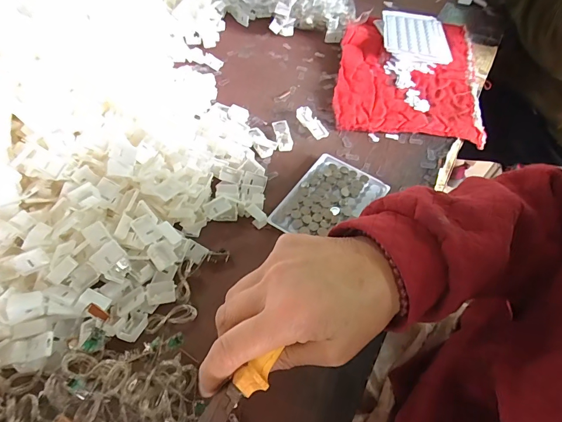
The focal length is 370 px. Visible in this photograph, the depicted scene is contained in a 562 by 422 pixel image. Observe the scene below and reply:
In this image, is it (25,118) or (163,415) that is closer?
(163,415)

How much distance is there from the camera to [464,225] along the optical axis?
0.773 ft

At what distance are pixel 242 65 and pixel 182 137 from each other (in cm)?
24.3

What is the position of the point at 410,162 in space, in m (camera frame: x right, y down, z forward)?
(0.169, -0.063, 0.478)

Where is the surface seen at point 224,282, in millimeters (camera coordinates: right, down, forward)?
(-57, 72, 373)

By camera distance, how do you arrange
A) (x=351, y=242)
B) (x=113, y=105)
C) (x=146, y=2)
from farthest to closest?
(x=146, y=2) → (x=113, y=105) → (x=351, y=242)

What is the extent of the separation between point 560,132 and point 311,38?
534 mm

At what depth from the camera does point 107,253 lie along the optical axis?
0.337 metres

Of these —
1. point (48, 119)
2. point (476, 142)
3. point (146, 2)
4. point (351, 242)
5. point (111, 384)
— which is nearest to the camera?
point (351, 242)

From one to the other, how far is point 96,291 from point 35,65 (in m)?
0.240

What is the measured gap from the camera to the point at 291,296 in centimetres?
20.4

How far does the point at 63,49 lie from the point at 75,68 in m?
0.024

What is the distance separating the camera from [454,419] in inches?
13.76

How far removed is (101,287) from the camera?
0.346m

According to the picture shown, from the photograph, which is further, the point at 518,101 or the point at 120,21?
the point at 518,101

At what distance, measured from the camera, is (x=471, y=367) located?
1.200 ft

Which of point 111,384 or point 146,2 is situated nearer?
point 111,384

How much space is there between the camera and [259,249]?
1.300 ft

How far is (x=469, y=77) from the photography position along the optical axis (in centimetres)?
58.0

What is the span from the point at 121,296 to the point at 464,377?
0.346 metres

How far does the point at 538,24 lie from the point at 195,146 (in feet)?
2.075

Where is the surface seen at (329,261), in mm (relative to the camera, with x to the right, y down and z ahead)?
(29, 31, 223)

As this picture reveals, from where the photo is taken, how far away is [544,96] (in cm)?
68.3
